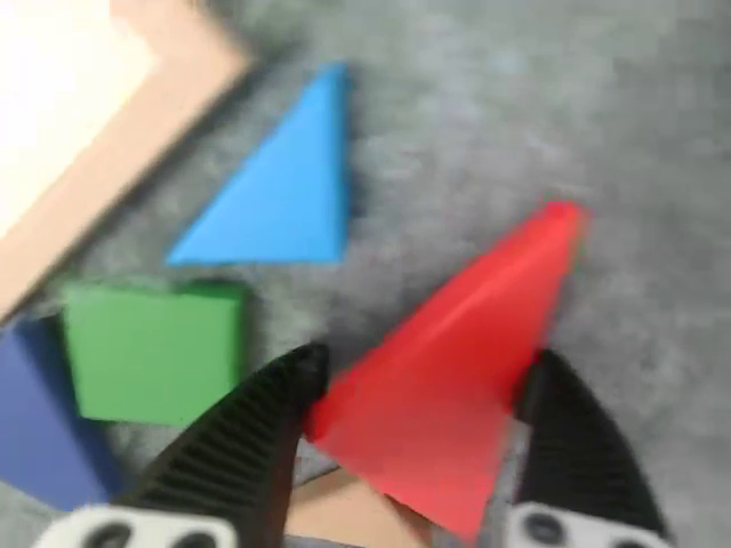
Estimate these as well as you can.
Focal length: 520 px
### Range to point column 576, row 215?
The depth is 9.2 cm.

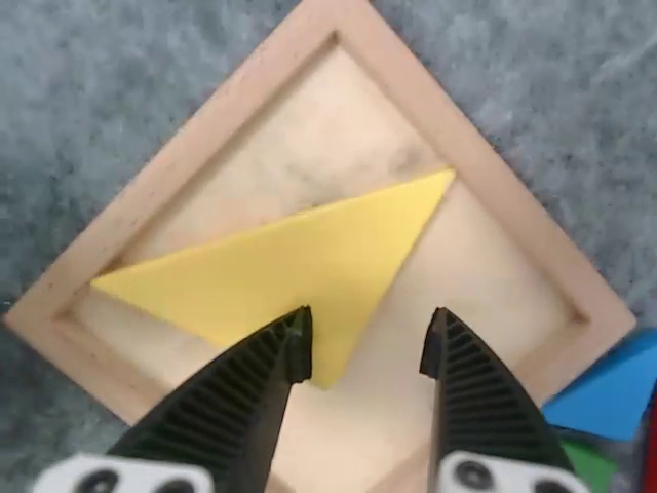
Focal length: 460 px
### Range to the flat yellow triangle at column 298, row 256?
The depth is 12.2 cm.

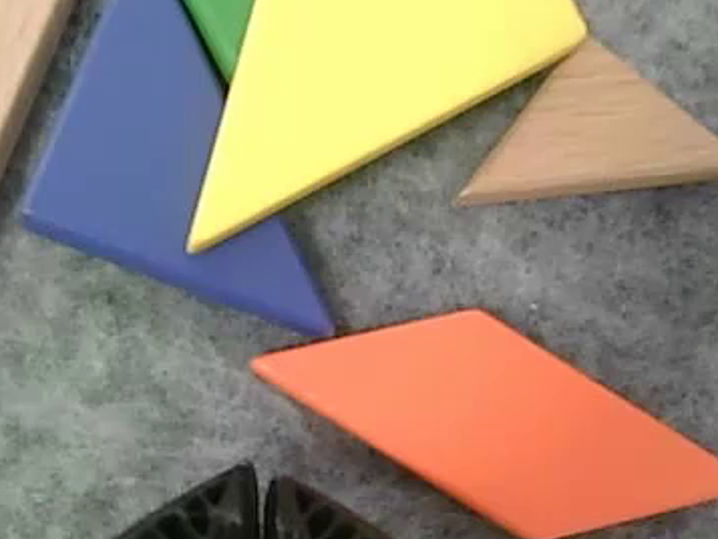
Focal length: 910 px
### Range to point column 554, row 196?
The depth is 14.4 cm.

